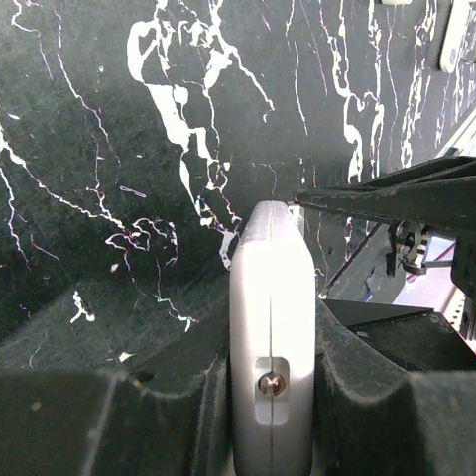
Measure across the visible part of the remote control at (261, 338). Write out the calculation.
Actual span ≈ 1.7 cm
Endpoints: (230, 338), (314, 338)
Span in the image = 314 − 230 = 84 px
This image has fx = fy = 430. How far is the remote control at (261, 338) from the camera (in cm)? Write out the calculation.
Depth = focal length × actual span ÷ span in the image = 430 × 1.7 ÷ 84 = 8.7 cm
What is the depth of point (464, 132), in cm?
57.5
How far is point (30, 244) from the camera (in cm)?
13.9
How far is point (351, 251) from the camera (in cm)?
36.4
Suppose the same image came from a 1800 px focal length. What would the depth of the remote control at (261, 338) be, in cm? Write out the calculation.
Depth = focal length × actual span ÷ span in the image = 1800 × 1.7 ÷ 84 = 36.4 cm
